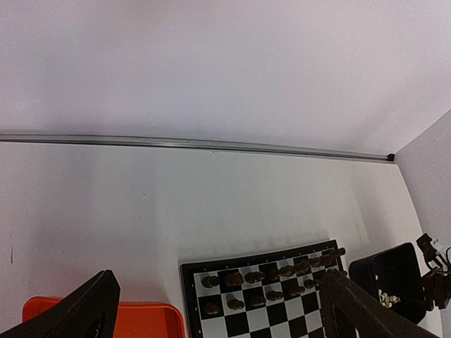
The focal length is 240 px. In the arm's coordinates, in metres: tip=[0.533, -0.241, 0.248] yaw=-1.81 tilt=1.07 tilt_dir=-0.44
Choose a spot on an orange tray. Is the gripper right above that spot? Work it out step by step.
Orange tray: pixel (139, 320)
Going straight down, the gripper lands at: (156, 298)
Gap right in the image ≈ -0.020 m
Gap up in the image ≈ -0.032 m
Image right, in the arm's axes = (cos(yaw), sin(yaw)) = (cos(-1.81), sin(-1.81)) = (-0.237, -0.972)
Image up, in the arm's axes = (-sin(yaw), cos(yaw)) = (0.972, -0.237)
Move = gap right * image right + gap up * image up = -0.020 * (-0.237, -0.972) + (-0.032) * (0.972, -0.237) = (-0.026, 0.027) m
New position = tip + move = (0.533, -0.241) + (-0.026, 0.027) = (0.507, -0.214) m
Distance to move = sqrt((-0.026)^2 + 0.027^2) = 0.037 m
Lined up (within 0.02 m)? 0.037 >= 0.02, so no
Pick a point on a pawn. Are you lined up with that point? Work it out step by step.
Pawn: pixel (210, 282)
Going straight down, the gripper lands at: (156, 298)
Gap right in the image ≈ 0.061 m
Gap up in the image ≈ 0.025 m
Image right, in the arm's axes = (cos(yaw), sin(yaw)) = (cos(-1.81), sin(-1.81)) = (-0.237, -0.972)
Image up, in the arm's axes = (-sin(yaw), cos(yaw)) = (0.972, -0.237)
Move = gap right * image right + gap up * image up = 0.061 * (-0.237, -0.972) + 0.025 * (0.972, -0.237) = (0.010, -0.065) m
New position = tip + move = (0.533, -0.241) + (0.010, -0.065) = (0.543, -0.306) m
Distance to move = sqrt(0.010^2 + (-0.065)^2) = 0.066 m
Lined up (within 0.02 m)? 0.066 >= 0.02, so no
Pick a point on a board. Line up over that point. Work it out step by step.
Board: pixel (290, 317)
Going straight down, the gripper lands at: (156, 298)
Gap right in the image ≈ 0.192 m
Gap up in the image ≈ -0.028 m
Image right, in the arm's axes = (cos(yaw), sin(yaw)) = (cos(-1.81), sin(-1.81)) = (-0.237, -0.972)
Image up, in the arm's axes = (-sin(yaw), cos(yaw)) = (0.972, -0.237)
Move = gap right * image right + gap up * image up = 0.192 * (-0.237, -0.972) + (-0.028) * (0.972, -0.237) = (-0.073, -0.180) m
New position = tip + move = (0.533, -0.241) + (-0.073, -0.180) = (0.460, -0.421) m
Distance to move = sqrt((-0.073)^2 + (-0.180)^2) = 0.194 m
Lined up before the move (within 0.02 m)? 0.194 >= 0.02, so no
